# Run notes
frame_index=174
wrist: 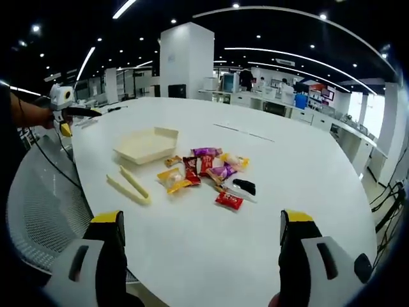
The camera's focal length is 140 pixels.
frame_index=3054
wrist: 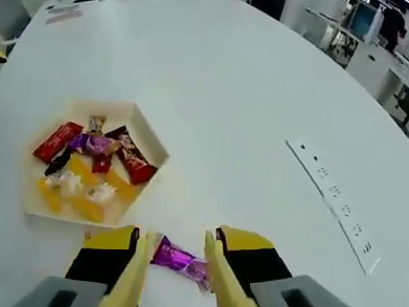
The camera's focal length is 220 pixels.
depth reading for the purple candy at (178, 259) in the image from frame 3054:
221 mm
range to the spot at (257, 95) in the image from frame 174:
2296 mm
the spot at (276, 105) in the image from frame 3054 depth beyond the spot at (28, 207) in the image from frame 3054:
254 mm
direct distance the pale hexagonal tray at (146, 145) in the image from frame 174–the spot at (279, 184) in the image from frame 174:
409 mm
